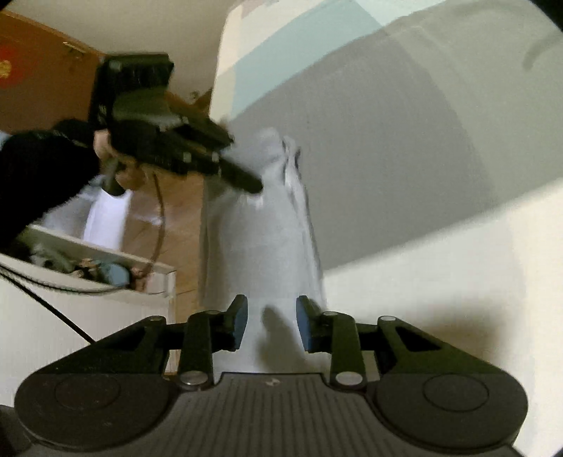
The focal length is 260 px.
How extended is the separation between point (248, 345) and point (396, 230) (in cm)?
17.5

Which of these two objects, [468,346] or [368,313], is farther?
[368,313]

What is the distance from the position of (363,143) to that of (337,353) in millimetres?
207

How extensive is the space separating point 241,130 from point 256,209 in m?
0.151

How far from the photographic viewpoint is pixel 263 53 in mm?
404

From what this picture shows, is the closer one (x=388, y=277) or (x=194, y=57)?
(x=388, y=277)

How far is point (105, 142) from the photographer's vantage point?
10.10 inches

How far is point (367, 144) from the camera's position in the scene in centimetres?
22.0

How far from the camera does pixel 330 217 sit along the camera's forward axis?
0.228 m

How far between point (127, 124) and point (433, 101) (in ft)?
0.973

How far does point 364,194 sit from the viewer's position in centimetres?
21.1

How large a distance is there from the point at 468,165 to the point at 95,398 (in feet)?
0.792

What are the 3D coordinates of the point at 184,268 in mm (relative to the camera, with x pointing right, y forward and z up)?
(-448, 1264, -145)

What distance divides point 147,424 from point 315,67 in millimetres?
385

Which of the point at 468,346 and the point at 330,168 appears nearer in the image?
the point at 468,346

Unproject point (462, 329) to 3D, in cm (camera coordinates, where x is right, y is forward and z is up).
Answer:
(12.8, 13.4, -6.0)

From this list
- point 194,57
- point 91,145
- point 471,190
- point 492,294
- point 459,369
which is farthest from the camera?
point 194,57

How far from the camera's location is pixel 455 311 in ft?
0.464

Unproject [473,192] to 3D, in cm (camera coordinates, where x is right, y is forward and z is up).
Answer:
(14.8, 14.9, 3.5)

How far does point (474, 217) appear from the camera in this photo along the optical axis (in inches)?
5.76

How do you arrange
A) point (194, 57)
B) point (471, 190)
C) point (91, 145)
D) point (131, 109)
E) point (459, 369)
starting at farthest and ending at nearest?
point (194, 57) > point (91, 145) > point (131, 109) > point (471, 190) > point (459, 369)

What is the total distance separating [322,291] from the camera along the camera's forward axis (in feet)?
0.702

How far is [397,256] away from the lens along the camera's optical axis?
180 millimetres
